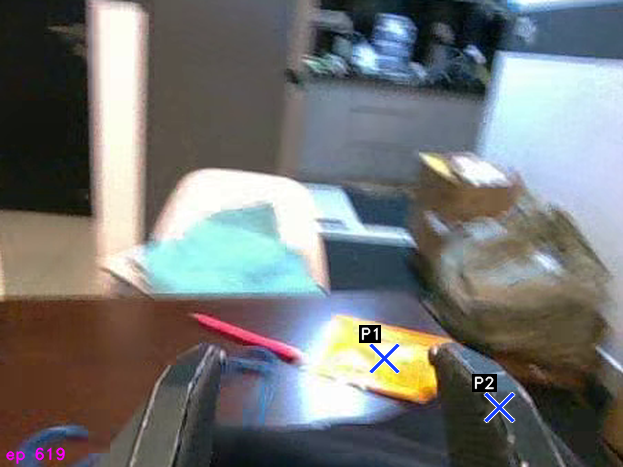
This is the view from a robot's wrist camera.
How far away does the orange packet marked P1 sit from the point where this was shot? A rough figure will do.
54 cm
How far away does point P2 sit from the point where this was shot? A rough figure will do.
9 cm
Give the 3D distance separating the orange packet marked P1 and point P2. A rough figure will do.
47 cm
